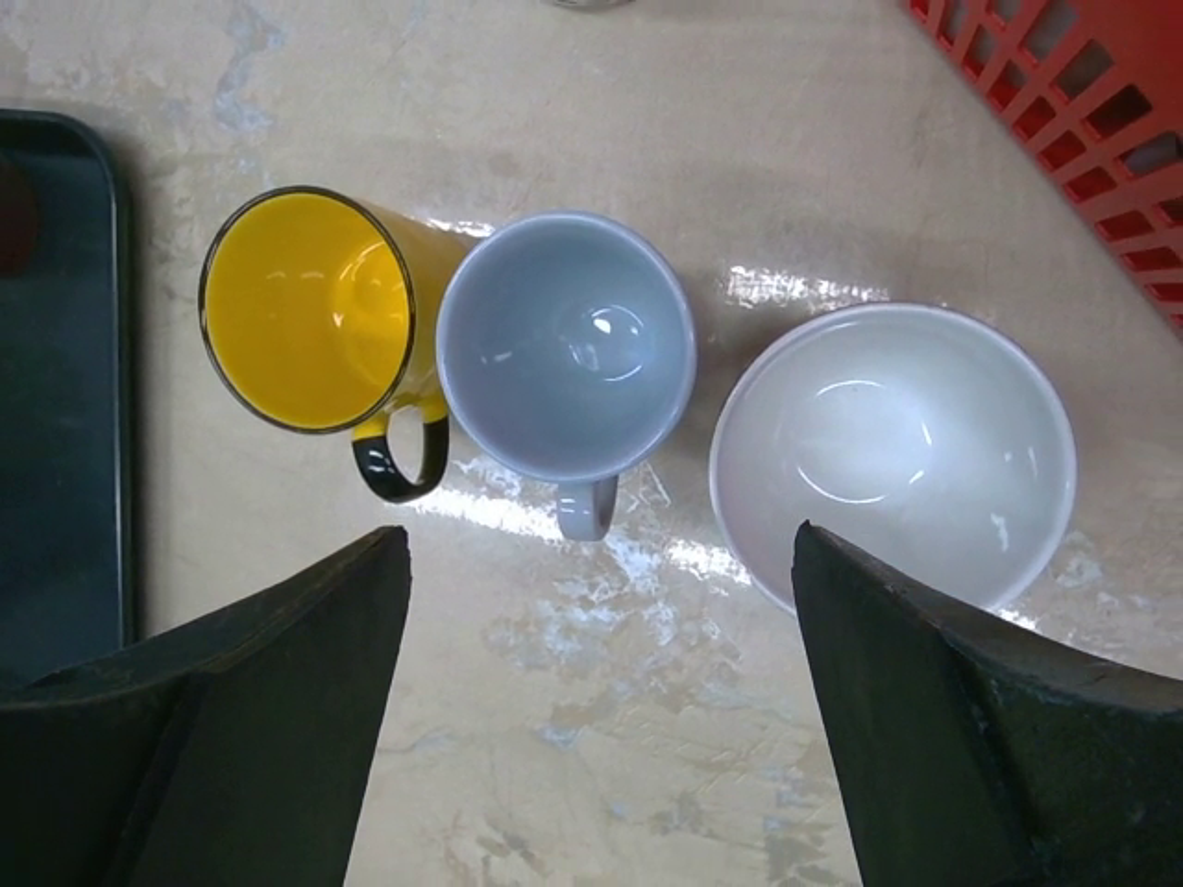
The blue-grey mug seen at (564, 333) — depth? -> 30.0 centimetres
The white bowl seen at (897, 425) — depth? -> 29.5 centimetres
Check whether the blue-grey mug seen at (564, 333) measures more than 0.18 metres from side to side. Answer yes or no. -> no
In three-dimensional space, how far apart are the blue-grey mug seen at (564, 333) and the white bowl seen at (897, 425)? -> 14.1 centimetres
